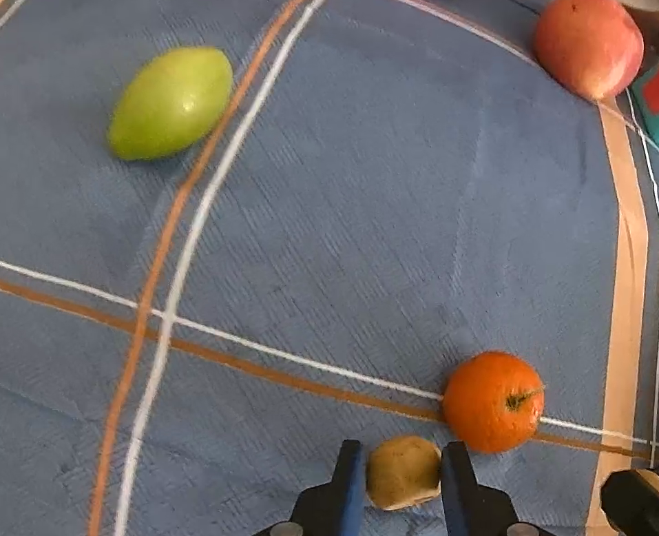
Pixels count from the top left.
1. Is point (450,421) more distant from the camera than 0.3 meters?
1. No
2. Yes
1.
